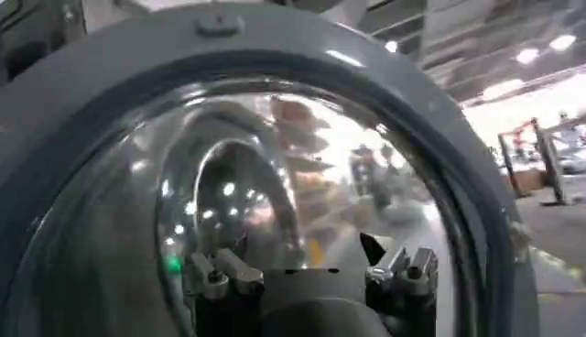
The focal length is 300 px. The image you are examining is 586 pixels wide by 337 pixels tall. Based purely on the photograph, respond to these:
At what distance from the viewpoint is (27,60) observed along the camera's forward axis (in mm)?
386

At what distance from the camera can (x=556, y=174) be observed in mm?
3147

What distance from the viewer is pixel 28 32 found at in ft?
1.303
